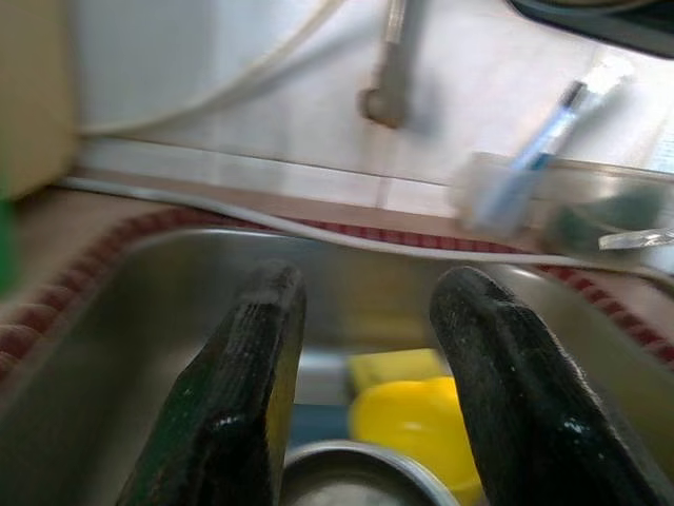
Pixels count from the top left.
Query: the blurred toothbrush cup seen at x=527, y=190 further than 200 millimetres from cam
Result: yes
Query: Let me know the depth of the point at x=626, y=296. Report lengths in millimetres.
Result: Maybe 372 millimetres.
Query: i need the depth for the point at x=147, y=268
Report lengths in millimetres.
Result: The camera is 338 millimetres from the point at x=147, y=268.
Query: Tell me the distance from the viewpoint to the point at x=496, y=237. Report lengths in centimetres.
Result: Looks like 44.1 centimetres.
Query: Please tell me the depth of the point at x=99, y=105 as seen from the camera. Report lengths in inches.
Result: Maybe 16.0 inches.
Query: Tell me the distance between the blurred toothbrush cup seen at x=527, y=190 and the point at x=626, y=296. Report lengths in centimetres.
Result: Straight line: 13.1 centimetres.
